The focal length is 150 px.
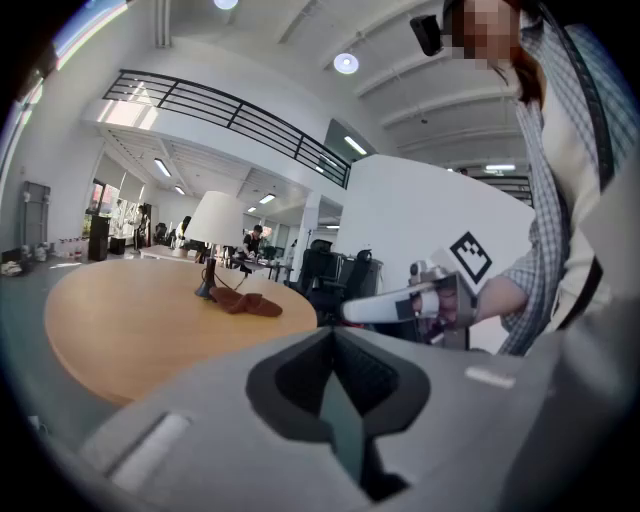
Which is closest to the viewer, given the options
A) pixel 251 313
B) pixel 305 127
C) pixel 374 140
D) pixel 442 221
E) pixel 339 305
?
pixel 251 313

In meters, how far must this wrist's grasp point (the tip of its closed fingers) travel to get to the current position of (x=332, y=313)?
1.484

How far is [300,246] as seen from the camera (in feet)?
10.165

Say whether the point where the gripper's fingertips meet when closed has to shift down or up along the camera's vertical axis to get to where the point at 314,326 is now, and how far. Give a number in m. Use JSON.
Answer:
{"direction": "down", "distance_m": 0.174}

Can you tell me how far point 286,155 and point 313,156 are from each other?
2.512ft

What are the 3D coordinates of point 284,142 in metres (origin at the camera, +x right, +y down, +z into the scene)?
(-0.853, -2.343, 2.648)

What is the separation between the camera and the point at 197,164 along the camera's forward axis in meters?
2.553

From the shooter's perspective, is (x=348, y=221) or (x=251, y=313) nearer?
(x=251, y=313)

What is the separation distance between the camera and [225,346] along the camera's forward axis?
0.247 m

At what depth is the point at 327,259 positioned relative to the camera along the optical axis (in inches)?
81.45

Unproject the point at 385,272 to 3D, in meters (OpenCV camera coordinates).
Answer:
(1.045, 0.310, 2.507)

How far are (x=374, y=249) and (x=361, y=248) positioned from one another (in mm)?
304

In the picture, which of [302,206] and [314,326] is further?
[302,206]

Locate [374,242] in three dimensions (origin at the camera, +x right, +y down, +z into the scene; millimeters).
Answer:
(931, -234, 2772)

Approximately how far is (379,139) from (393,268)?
173.00 inches

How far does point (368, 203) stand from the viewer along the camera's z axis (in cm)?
300.9

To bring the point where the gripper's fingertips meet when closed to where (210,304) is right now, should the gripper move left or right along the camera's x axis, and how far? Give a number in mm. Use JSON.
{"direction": "left", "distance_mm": 369}

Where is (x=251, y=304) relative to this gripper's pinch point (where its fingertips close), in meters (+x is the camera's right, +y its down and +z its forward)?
(-0.241, 0.104, 0.323)

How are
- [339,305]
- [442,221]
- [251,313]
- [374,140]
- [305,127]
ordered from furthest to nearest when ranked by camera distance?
[374,140], [305,127], [442,221], [339,305], [251,313]

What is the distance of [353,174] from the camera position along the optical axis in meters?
3.480

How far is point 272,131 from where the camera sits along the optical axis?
2.435 meters

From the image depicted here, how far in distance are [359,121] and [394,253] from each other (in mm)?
4026

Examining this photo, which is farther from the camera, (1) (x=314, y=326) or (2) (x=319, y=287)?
(2) (x=319, y=287)

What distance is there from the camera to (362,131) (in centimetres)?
362.4

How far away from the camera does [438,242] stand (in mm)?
1911

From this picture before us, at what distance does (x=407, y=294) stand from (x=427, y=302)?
0.95 inches

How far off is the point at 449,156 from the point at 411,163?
3731 millimetres
